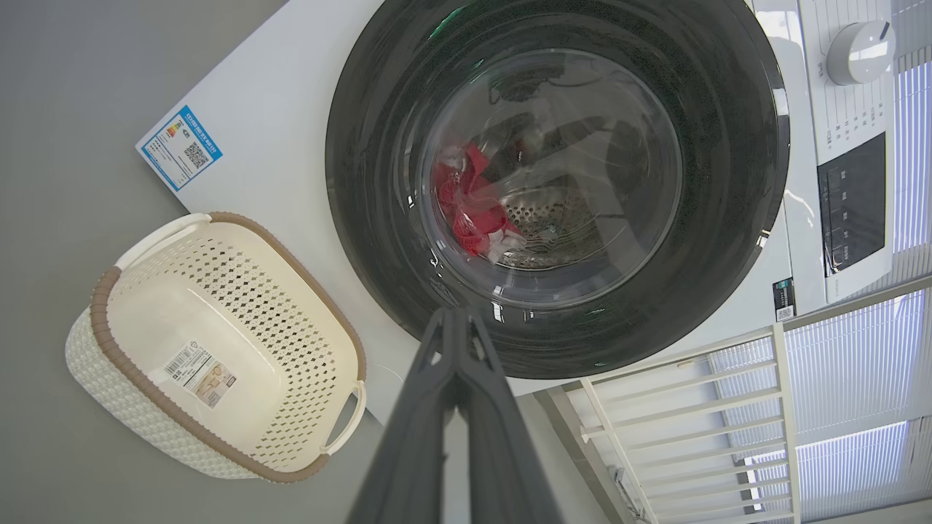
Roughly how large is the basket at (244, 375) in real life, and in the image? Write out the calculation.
Actual span ≈ 27.9 cm
Edge pixels: (121, 257), (328, 456)
Apparent span = √((328 − 121)² + (456 − 257)²) = 287 px
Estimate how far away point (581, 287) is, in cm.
44.9
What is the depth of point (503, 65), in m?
0.351
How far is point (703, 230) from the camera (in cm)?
36.0
